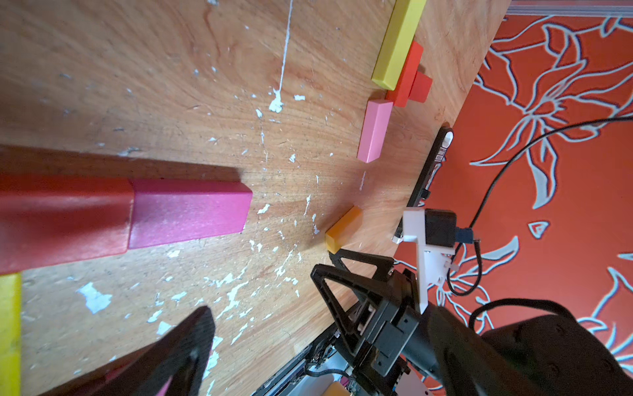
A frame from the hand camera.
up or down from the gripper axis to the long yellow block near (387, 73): up
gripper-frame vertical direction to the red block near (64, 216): up
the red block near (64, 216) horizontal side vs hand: left
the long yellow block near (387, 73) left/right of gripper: right
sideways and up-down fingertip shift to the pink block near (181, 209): left 0.07 m; up 0.03 m
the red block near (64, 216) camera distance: 0.08 m
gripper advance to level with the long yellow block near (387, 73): 0.17 m
